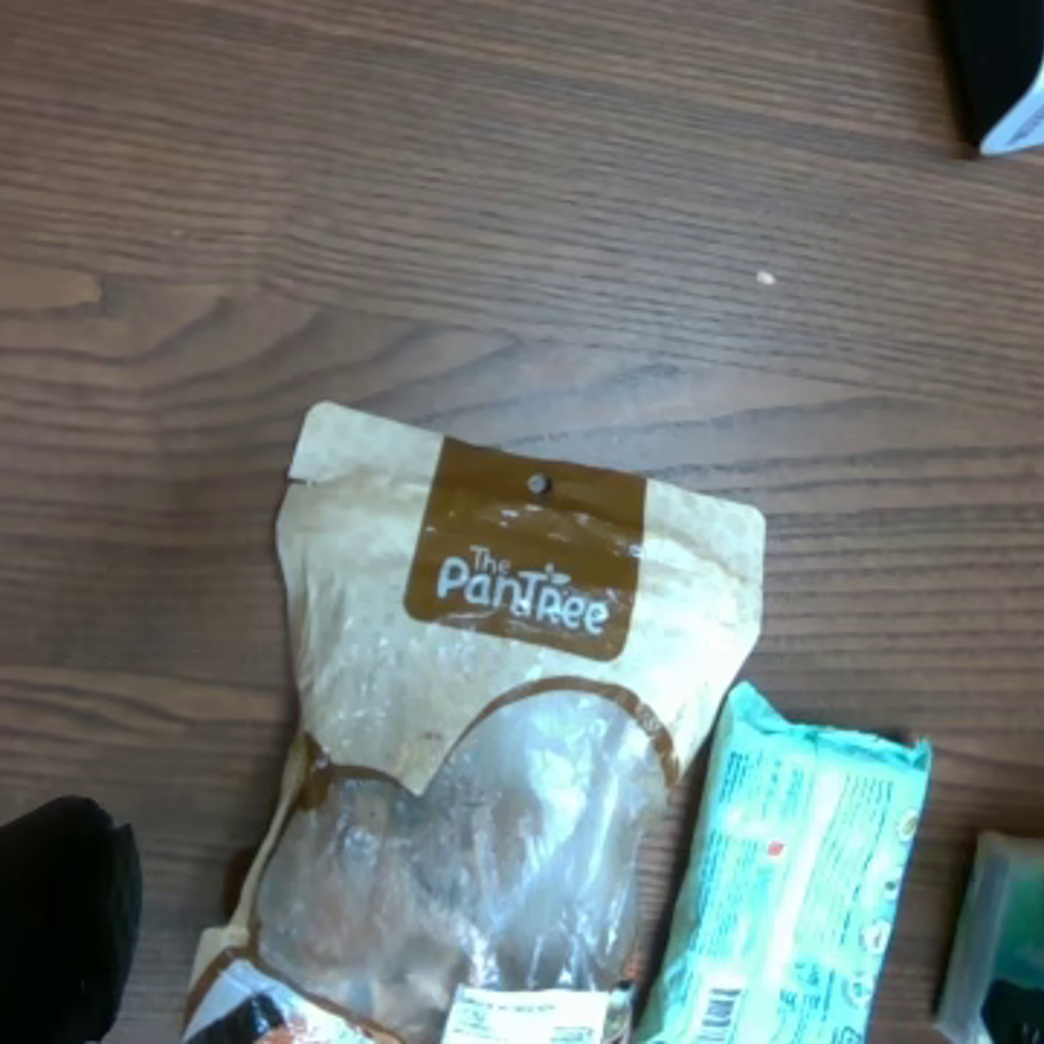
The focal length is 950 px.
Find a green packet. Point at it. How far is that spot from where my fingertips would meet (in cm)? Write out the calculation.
Where the fingertips would meet: at (565, 856), depth ~ 9.5 cm
Green packet: at (813, 801), depth ~ 30.4 cm
Ahead = object depth - fingertip depth = 30.4 - 9.5 = 20.9 cm
Right of the fingertips ~ 7.8 cm
Down from the fingertips ~ 5.6 cm
Straight-line distance = sqrt(ahead**2 + right**2 + down**2) = sqrt(20.9**2 + 7.8**2 + 5.6**2) = 23.0 cm
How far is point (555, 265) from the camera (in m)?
0.32
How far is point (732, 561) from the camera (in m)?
0.32
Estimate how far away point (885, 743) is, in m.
0.31
